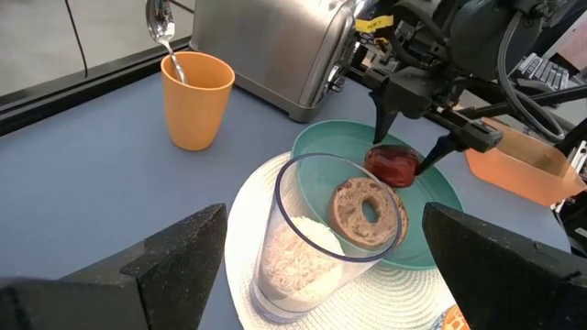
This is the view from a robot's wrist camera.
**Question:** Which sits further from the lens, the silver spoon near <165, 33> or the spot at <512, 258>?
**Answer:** The silver spoon near <165, 33>.

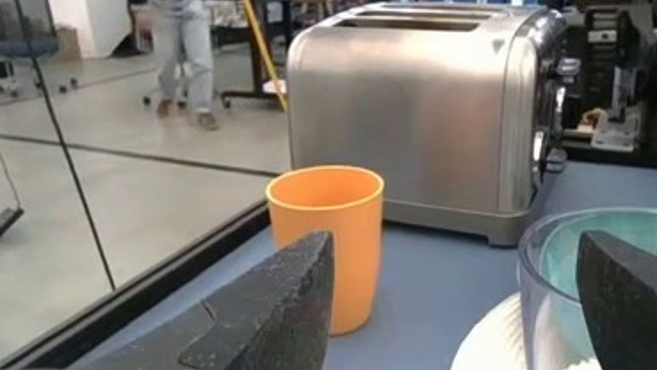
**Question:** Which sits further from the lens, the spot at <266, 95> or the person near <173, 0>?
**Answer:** The spot at <266, 95>.

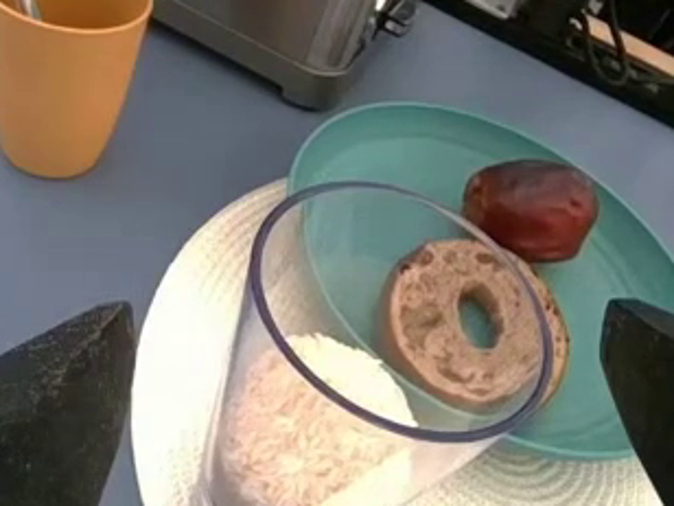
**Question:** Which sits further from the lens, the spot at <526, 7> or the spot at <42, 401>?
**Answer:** The spot at <526, 7>.

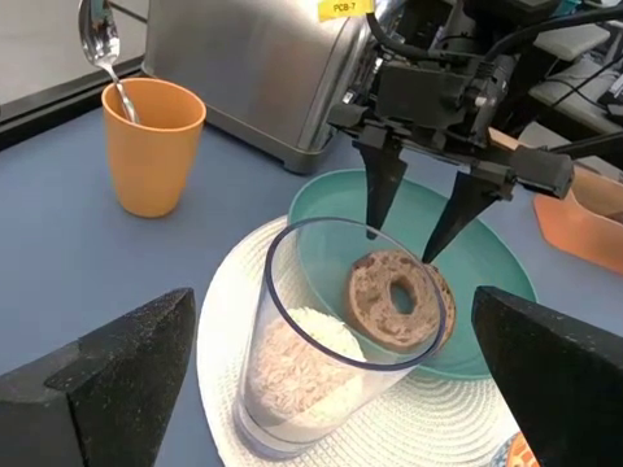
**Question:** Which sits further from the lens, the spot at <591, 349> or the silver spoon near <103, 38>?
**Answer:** The silver spoon near <103, 38>.

